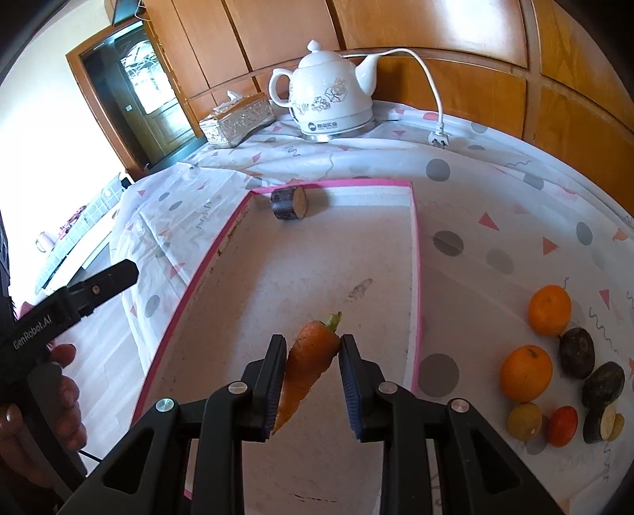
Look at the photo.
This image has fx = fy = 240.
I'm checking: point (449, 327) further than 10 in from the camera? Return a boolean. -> false
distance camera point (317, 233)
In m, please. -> About 0.240 m.
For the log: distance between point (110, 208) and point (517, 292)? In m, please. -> I'd say 2.788 m.
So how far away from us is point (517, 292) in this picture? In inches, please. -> 6.0 in, roughly.
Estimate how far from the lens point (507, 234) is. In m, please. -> Somewhere near 0.188 m.
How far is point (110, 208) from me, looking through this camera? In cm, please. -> The camera is 174.8 cm from point (110, 208).
